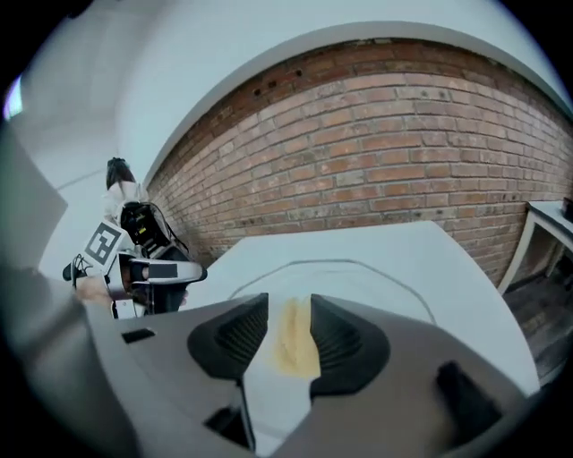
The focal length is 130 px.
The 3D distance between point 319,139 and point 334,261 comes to 45.7 centimeters.
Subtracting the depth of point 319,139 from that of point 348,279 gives -18.4 centimeters.
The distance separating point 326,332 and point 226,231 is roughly 95.8 centimeters.
